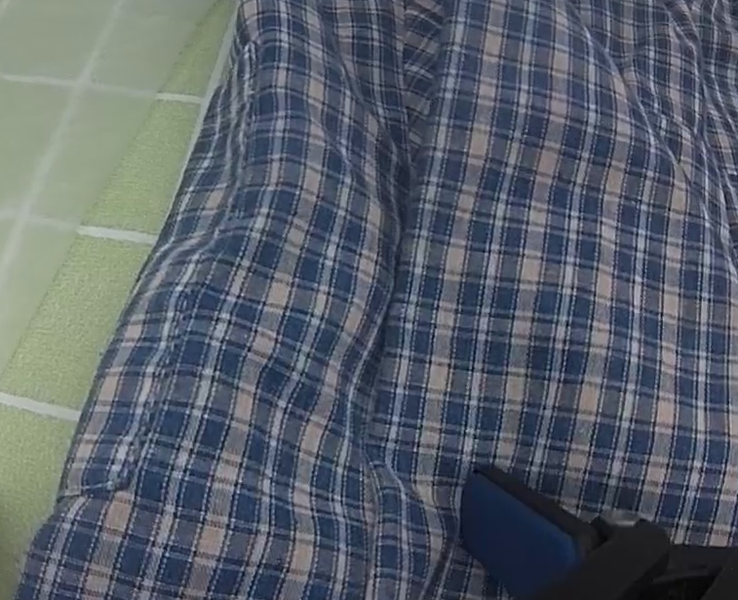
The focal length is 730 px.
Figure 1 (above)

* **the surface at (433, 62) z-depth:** 18.0 cm.
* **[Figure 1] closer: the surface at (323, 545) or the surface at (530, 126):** The surface at (323, 545).
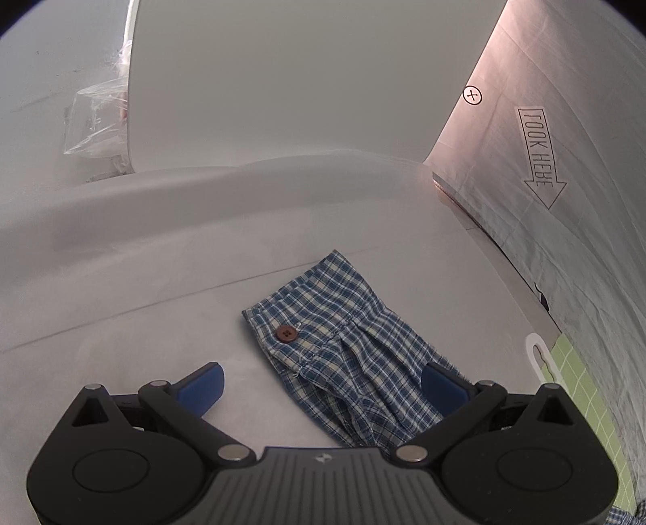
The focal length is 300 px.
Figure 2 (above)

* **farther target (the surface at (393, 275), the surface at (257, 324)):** The surface at (393, 275).
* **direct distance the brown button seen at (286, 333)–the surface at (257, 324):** 1.9 cm.
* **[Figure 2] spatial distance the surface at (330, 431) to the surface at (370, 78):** 30.5 cm.
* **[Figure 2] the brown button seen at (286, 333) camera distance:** 18.6 cm.
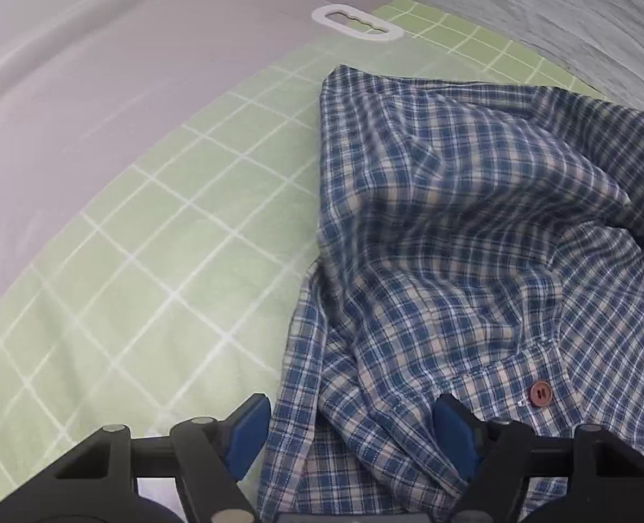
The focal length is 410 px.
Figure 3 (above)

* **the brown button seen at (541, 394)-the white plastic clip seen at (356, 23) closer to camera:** The brown button.
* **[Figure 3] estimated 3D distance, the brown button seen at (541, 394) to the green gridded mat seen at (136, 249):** 23.1 cm.
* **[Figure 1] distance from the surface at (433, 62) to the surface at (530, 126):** 3.0 cm.
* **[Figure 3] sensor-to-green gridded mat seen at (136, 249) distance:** 21.5 cm.
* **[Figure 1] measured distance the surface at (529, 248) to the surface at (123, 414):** 9.3 cm.
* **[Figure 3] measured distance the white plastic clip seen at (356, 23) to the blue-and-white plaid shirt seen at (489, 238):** 27.5 cm.
